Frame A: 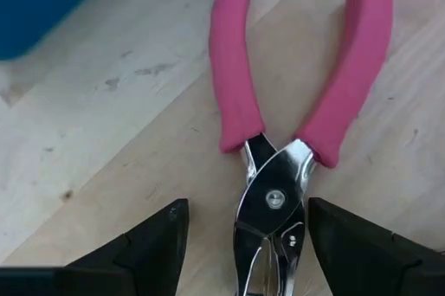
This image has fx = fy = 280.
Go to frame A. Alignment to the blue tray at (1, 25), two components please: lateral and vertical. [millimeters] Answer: Adjust 90 millimeters to the left and 66 millimeters up.
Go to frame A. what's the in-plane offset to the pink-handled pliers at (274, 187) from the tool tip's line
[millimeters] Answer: 9 millimeters to the right and 12 millimeters up, roughly.
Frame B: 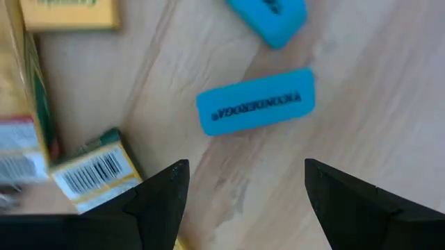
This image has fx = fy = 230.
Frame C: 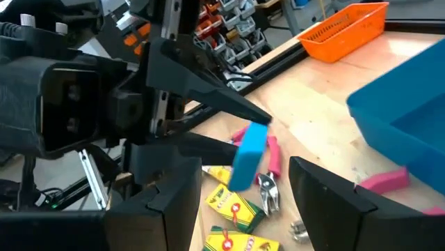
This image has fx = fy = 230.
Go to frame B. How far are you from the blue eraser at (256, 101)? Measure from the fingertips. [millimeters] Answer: 32 millimeters in a straight line.
